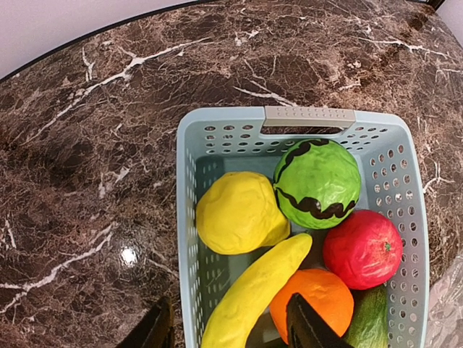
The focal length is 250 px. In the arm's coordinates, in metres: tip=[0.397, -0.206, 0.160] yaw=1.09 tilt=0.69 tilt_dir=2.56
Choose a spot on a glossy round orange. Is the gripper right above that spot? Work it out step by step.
Glossy round orange: at (320, 286)
Spot straight below the gripper: (218, 269)
Error right in the image ≈ 0.078 m
Error up in the image ≈ -0.013 m
Image right, in the arm's axes = (cos(yaw), sin(yaw)) = (cos(1.09), sin(1.09)) = (0.462, 0.887)
Image up, in the arm's axes = (-sin(yaw), cos(yaw)) = (-0.887, 0.462)
Move = error right × image right + error up × image up = 0.078 × (0.462, 0.887) + (-0.013) × (-0.887, 0.462) = (0.048, 0.063) m
New position = tip + move = (0.397, -0.206) + (0.048, 0.063) = (0.445, -0.143) m
Distance to move = √(0.048² + 0.063²) = 0.079 m
Lined up (within 0.02 m)? 0.079 ≥ 0.02, so no
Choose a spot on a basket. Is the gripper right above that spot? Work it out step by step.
Basket: at (221, 141)
Spot straight below the gripper: (218, 269)
Error right in the image ≈ 0.002 m
Error up in the image ≈ 0.111 m
Image right, in the arm's axes = (cos(yaw), sin(yaw)) = (cos(1.09), sin(1.09)) = (0.462, 0.887)
Image up, in the arm's axes = (-sin(yaw), cos(yaw)) = (-0.887, 0.462)
Move = error right × image right + error up × image up = 0.002 × (0.462, 0.887) + 0.111 × (-0.887, 0.462) = (-0.098, 0.053) m
New position = tip + move = (0.397, -0.206) + (-0.098, 0.053) = (0.299, -0.153) m
Distance to move = √((-0.098)² + 0.053²) = 0.111 m
Lined up (within 0.02 m)? 0.111 ≥ 0.02, so no
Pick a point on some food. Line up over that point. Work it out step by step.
Food: at (234, 318)
Spot straight below the gripper: (218, 269)
Error right in the image ≈ 0.008 m
Error up in the image ≈ -0.028 m
Image right, in the arm's axes = (cos(yaw), sin(yaw)) = (cos(1.09), sin(1.09)) = (0.462, 0.887)
Image up, in the arm's axes = (-sin(yaw), cos(yaw)) = (-0.887, 0.462)
Move = error right × image right + error up × image up = 0.008 × (0.462, 0.887) + (-0.028) × (-0.887, 0.462) = (0.029, -0.006) m
New position = tip + move = (0.397, -0.206) + (0.029, -0.006) = (0.426, -0.212) m
Distance to move = √(0.029² + (-0.006)²) = 0.030 m
Lined up to begin with (within 0.02 m)? 0.030 ≥ 0.02, so no
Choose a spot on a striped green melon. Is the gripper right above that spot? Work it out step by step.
Striped green melon: at (317, 180)
Spot straight below the gripper: (218, 269)
Error right in the image ≈ 0.072 m
Error up in the image ≈ 0.069 m
Image right, in the arm's axes = (cos(yaw), sin(yaw)) = (cos(1.09), sin(1.09)) = (0.462, 0.887)
Image up, in the arm's axes = (-sin(yaw), cos(yaw)) = (-0.887, 0.462)
Move = error right × image right + error up × image up = 0.072 × (0.462, 0.887) + 0.069 × (-0.887, 0.462) = (-0.028, 0.096) m
New position = tip + move = (0.397, -0.206) + (-0.028, 0.096) = (0.369, -0.110) m
Distance to move = √((-0.028)² + 0.096²) = 0.100 m
Lined up (within 0.02 m)? 0.100 ≥ 0.02, so no
